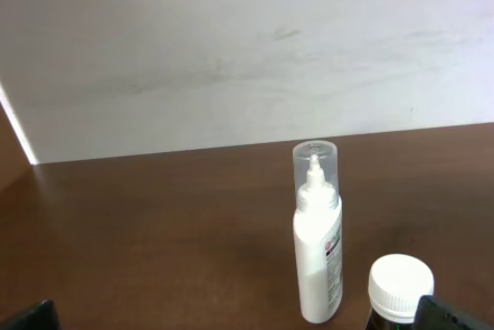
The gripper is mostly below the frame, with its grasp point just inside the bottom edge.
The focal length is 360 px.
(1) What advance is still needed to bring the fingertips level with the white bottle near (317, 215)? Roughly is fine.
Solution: 142 mm
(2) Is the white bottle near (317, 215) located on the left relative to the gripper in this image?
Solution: No
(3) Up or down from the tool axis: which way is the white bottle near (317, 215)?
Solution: Down
